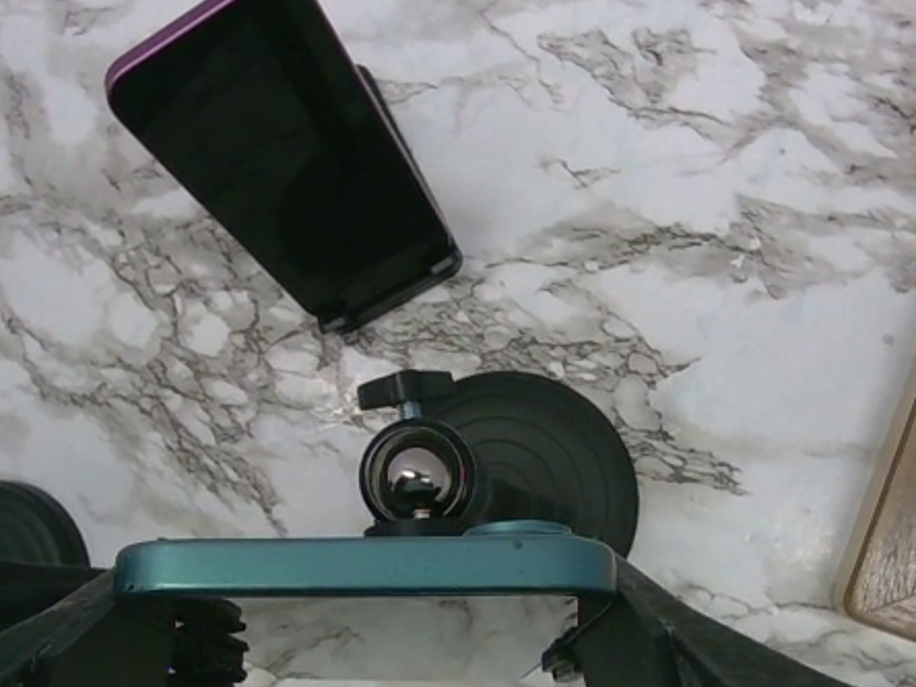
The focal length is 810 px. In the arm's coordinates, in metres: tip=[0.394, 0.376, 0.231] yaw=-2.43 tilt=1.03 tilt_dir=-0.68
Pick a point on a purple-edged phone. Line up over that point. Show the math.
Purple-edged phone: at (246, 95)
Spot straight below the gripper: (376, 563)
Gap right in the picture ≈ -0.068 m
Gap up in the picture ≈ 0.148 m
Picture right, in the arm's axes = (cos(yaw), sin(yaw)) = (cos(-2.43), sin(-2.43)) = (-0.757, -0.653)
Picture up, in the arm's axes = (-sin(yaw), cos(yaw)) = (0.653, -0.757)
Move = gap right * picture right + gap up * picture up = -0.068 * (-0.757, -0.653) + 0.148 * (0.653, -0.757) = (0.148, -0.068) m
Goal = tip + move = (0.394, 0.376) + (0.148, -0.068) = (0.542, 0.308) m
Length of the move = sqrt(0.148^2 + (-0.068)^2) = 0.163 m
Already lined up (within 0.02 m)? 0.163 >= 0.02, so no
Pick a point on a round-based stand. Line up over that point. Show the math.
Round-based stand: at (13, 522)
Spot straight below the gripper: (376, 563)
Gap right in the picture ≈ -0.261 m
Gap up in the picture ≈ 0.022 m
Picture right, in the arm's axes = (cos(yaw), sin(yaw)) = (cos(-2.43), sin(-2.43)) = (-0.757, -0.653)
Picture up, in the arm's axes = (-sin(yaw), cos(yaw)) = (0.653, -0.757)
Move = gap right * picture right + gap up * picture up = -0.261 * (-0.757, -0.653) + 0.022 * (0.653, -0.757) = (0.212, 0.154) m
Goal = tip + move = (0.394, 0.376) + (0.212, 0.154) = (0.606, 0.530) m
Length of the move = sqrt(0.212^2 + 0.154^2) = 0.262 m
Already lined up (within 0.02 m)? 0.262 >= 0.02, so no
